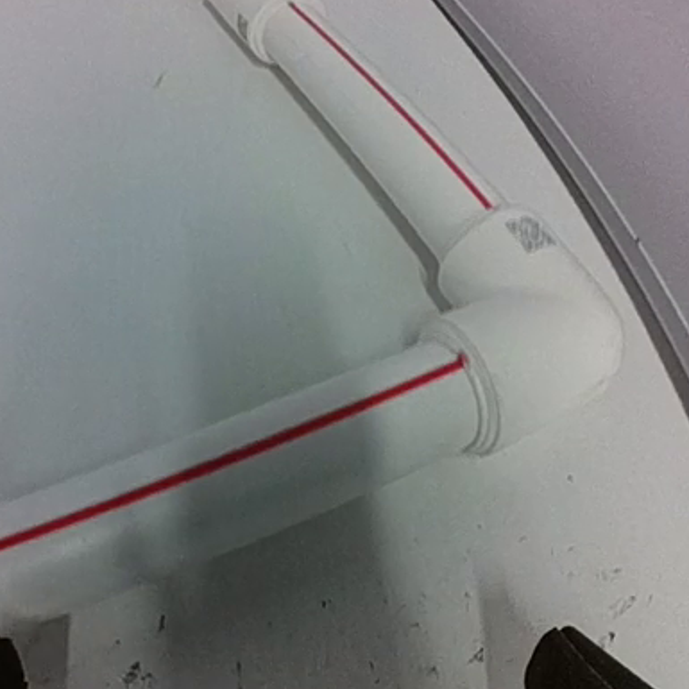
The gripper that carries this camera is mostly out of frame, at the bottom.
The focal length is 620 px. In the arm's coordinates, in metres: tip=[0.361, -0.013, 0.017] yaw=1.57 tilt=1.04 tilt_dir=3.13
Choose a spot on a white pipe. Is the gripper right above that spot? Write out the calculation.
White pipe: at (195, 496)
Where the gripper would land: (276, 684)
Gap right in the picture ≈ -0.015 m
Gap up in the picture ≈ 0.035 m
Picture right, in the arm's axes = (cos(yaw), sin(yaw)) = (cos(1.57), sin(1.57)) = (0.001, 1.000)
Picture up, in the arm's axes = (-sin(yaw), cos(yaw)) = (-1.000, 0.001)
Move = gap right · picture right + gap up · picture up = -0.015 · (0.001, 1.000) + 0.035 · (-1.000, 0.001) = (-0.035, -0.015) m
Target = tip + move = (0.361, -0.013) + (-0.035, -0.015) = (0.326, -0.028) m
Length of the move = √((-0.035)² + (-0.015)²) = 0.038 m
Lined up (within 0.02 m)? 0.038 ≥ 0.02, so no
